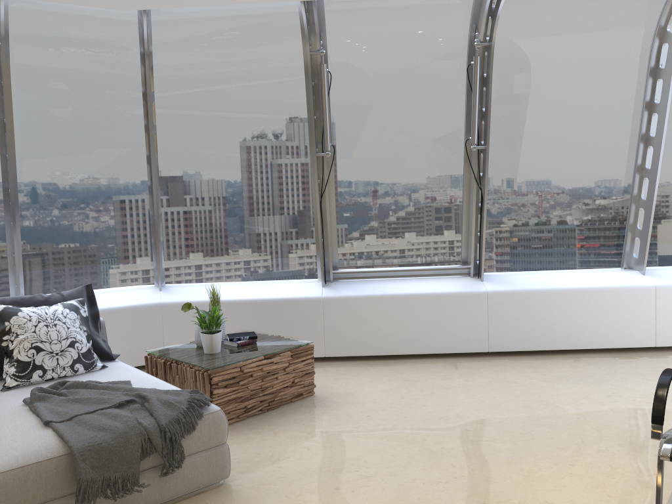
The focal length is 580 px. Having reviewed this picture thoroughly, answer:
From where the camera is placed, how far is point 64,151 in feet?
17.1

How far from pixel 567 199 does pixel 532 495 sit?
350 centimetres

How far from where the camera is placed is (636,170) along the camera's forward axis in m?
5.51

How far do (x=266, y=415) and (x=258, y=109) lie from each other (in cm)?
280

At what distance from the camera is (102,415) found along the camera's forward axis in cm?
287

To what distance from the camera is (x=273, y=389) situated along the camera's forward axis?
4254 millimetres

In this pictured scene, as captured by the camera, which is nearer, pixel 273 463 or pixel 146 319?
pixel 273 463

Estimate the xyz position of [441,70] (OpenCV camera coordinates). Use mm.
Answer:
(951, -1638, 5255)

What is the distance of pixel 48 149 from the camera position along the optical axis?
202 inches

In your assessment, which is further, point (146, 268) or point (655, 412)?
point (146, 268)

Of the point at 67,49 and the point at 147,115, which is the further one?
the point at 147,115

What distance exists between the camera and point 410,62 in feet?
17.2

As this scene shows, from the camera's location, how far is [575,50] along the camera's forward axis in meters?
5.16

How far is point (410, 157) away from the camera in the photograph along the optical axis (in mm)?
5539

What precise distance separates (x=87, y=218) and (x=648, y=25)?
532cm

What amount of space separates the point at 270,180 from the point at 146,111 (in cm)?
130

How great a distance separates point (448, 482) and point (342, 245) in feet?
10.3

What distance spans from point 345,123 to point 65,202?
2.68 meters

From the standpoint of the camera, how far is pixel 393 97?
17.5ft

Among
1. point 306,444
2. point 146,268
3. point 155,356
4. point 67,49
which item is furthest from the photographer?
point 146,268

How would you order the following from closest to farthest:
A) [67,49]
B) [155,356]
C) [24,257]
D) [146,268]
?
[155,356], [67,49], [24,257], [146,268]

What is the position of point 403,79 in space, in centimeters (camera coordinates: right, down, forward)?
(61, -157, 529)

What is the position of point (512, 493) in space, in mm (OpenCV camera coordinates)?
(879, 1201, 2891)
